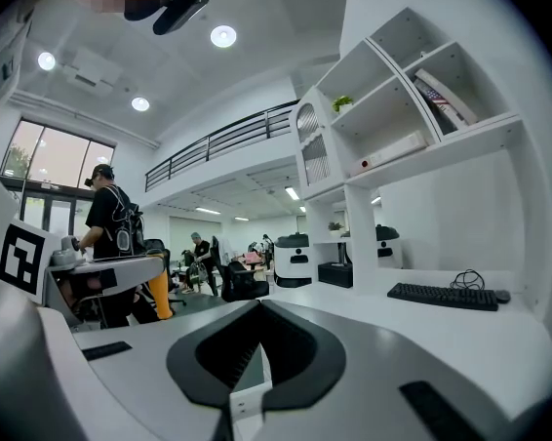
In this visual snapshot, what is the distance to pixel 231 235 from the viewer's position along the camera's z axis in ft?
18.34

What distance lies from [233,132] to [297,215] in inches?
143.28

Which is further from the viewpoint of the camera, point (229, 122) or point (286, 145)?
point (229, 122)

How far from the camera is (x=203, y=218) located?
524.6cm

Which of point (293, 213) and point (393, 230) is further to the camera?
point (293, 213)

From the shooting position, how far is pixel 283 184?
4.09 meters

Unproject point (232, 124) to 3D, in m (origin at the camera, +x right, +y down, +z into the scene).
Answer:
(-0.977, -2.278, 3.087)

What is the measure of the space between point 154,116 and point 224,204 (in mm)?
3974

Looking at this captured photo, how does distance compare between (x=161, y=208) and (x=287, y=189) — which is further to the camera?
(x=161, y=208)

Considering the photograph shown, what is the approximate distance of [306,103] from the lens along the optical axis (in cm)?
81.0

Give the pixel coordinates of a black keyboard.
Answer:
(443,297)

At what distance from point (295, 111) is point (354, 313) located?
1172 mm

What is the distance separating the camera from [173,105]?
3395 millimetres

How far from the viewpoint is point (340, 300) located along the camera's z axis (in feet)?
1.82

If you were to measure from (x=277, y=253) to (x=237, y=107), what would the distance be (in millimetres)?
3846

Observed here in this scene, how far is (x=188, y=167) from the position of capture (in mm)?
3377

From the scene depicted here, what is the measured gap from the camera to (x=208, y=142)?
3.24 meters

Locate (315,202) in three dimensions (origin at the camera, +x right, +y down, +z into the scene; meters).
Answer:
(0.237, -0.109, 0.880)
